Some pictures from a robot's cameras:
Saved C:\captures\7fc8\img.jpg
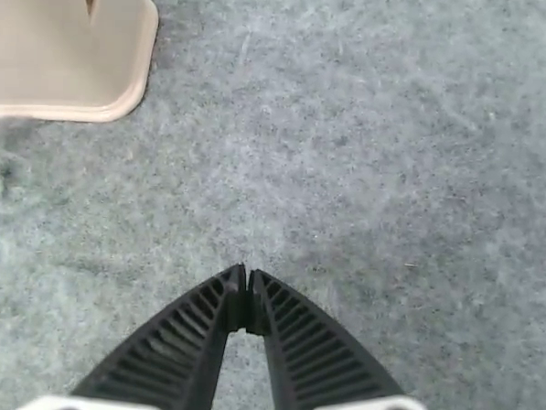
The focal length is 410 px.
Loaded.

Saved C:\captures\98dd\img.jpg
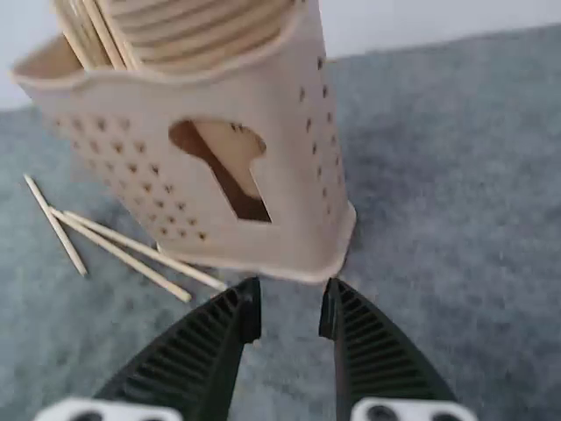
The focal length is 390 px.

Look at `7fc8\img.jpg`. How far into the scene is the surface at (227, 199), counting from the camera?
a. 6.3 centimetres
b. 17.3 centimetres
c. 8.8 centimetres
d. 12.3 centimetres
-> b.
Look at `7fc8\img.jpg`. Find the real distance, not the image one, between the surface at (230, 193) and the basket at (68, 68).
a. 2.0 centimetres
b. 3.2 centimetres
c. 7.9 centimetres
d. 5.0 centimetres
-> c.
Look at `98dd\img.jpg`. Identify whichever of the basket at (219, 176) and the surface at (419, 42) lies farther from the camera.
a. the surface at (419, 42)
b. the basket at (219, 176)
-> a.
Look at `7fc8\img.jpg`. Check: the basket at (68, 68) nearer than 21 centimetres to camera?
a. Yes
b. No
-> a.
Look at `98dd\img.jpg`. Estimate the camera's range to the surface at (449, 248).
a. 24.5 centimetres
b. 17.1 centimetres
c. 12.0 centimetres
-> a.
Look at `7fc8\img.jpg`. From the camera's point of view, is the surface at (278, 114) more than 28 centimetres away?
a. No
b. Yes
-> a.
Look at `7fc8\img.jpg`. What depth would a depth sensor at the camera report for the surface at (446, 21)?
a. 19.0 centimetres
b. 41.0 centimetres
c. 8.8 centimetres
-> a.
